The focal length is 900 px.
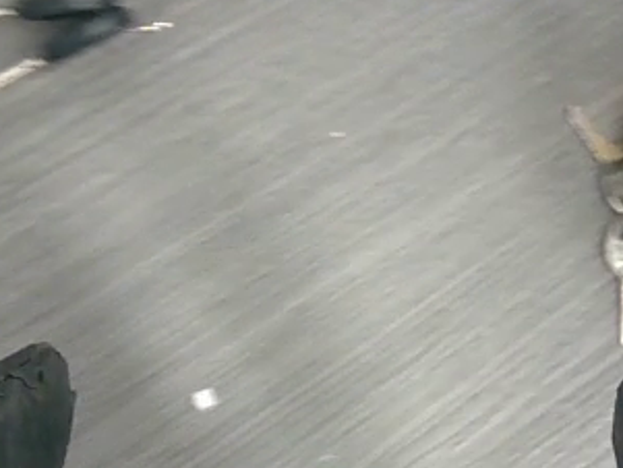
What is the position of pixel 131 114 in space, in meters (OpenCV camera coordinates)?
(-0.047, -0.031, 0.239)

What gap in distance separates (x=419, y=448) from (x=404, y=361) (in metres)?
0.025

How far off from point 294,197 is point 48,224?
65 mm

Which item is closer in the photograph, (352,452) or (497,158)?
(352,452)

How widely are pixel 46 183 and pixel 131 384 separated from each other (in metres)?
0.055

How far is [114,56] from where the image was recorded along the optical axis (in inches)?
9.45

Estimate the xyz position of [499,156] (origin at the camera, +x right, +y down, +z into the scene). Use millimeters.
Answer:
(58, -23, 270)

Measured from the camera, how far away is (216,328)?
239 millimetres

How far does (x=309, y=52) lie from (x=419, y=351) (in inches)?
3.55

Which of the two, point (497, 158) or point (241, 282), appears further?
point (497, 158)

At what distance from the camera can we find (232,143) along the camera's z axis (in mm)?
246

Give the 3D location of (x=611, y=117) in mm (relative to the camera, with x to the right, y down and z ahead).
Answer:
(96, -37, 283)

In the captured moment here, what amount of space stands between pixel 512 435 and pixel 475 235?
0.200 feet

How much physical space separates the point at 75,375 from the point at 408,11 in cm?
14.0

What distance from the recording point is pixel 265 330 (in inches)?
9.58

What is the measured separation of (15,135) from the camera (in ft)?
0.756

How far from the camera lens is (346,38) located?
0.850 feet

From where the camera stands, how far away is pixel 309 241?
0.250m

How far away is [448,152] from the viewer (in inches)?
10.42

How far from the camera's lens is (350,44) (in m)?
0.260
